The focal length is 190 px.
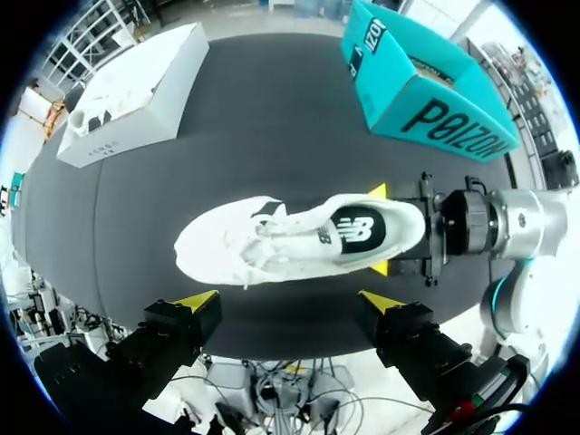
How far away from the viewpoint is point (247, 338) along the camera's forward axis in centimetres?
25.2

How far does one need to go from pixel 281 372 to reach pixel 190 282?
0.928 meters

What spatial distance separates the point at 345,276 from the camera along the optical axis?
0.265m

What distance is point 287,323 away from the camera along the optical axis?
10.11 inches

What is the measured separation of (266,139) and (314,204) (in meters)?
0.126

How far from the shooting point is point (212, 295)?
9.4 cm

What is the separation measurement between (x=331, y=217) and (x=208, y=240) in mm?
147

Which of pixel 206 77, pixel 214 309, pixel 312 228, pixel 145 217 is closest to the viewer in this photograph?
pixel 214 309

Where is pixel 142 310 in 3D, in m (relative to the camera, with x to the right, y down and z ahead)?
(-0.271, 0.162, 0.245)

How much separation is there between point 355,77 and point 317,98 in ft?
0.338

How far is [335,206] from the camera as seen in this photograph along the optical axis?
0.590ft

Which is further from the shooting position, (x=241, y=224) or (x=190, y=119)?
(x=190, y=119)

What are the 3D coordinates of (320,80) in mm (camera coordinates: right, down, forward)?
(58, -274, 292)

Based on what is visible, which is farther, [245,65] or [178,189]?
[245,65]

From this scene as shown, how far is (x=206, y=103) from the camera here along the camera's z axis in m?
0.279

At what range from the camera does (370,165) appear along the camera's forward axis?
0.922ft

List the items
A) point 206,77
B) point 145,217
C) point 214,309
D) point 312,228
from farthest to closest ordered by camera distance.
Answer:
point 206,77
point 145,217
point 312,228
point 214,309

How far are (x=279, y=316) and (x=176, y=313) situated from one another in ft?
0.725

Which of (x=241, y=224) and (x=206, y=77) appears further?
(x=206, y=77)

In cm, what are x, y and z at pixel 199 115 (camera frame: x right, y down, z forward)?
(-16.2, -19.1, 27.7)

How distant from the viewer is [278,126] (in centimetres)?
28.0

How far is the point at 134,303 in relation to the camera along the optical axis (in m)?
0.245

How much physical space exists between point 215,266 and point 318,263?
0.110 meters
